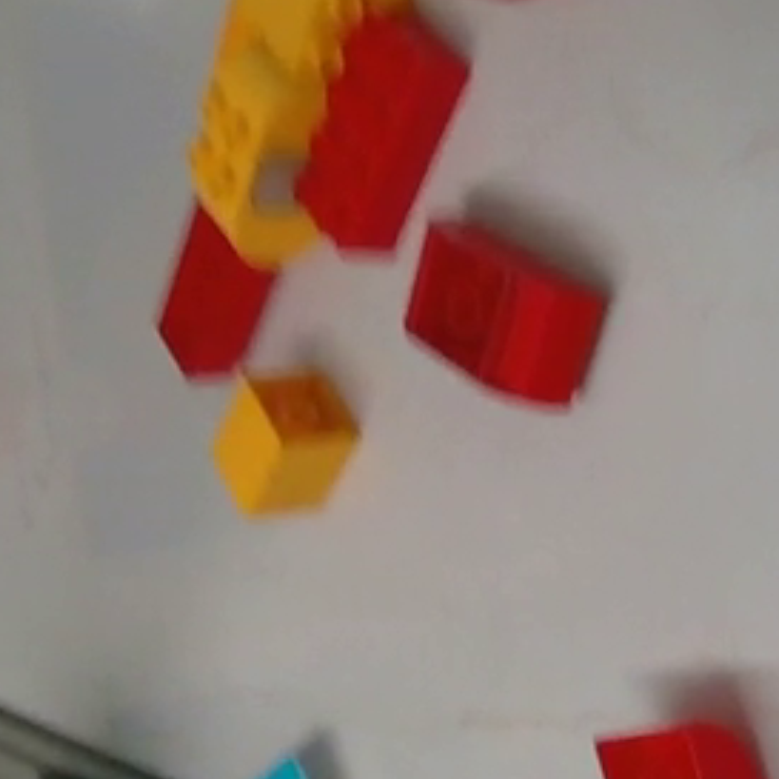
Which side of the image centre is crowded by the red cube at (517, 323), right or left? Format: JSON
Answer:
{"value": "right"}
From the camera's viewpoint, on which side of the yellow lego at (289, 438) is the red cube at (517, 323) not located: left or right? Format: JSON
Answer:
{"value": "left"}
